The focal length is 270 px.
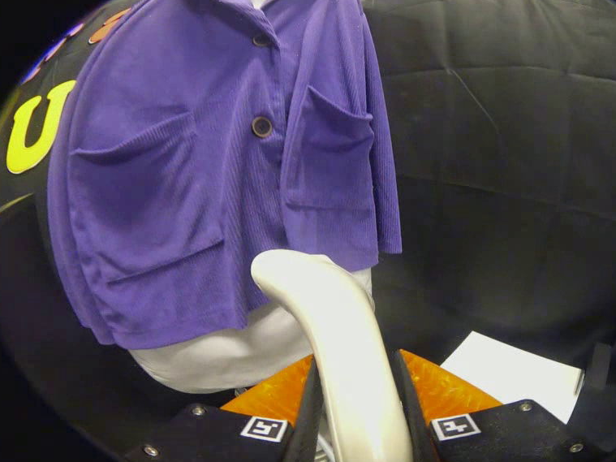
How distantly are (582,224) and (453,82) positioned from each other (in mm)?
521

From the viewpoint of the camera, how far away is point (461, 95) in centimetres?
51.2

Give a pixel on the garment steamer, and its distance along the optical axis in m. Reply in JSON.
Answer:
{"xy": [341, 329], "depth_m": 0.123}

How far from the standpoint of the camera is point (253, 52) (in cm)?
21.2

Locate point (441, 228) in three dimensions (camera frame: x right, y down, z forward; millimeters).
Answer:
(355, -10, 646)

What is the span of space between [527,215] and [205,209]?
24.63 inches

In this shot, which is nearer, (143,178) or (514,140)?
(143,178)

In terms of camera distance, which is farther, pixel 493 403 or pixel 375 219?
pixel 375 219

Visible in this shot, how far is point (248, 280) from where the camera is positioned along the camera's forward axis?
251mm

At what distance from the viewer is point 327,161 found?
10.56 inches

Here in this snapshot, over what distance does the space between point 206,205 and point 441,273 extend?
2.164 feet

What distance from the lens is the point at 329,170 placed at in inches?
10.75

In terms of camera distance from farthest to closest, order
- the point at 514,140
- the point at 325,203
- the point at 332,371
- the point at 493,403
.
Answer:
1. the point at 514,140
2. the point at 325,203
3. the point at 332,371
4. the point at 493,403

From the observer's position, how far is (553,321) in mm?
417

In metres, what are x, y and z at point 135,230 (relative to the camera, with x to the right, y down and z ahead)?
(-0.166, -0.003, 0.214)

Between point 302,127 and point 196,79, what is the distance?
130mm

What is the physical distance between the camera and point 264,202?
0.253 m

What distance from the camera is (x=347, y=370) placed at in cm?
10.4
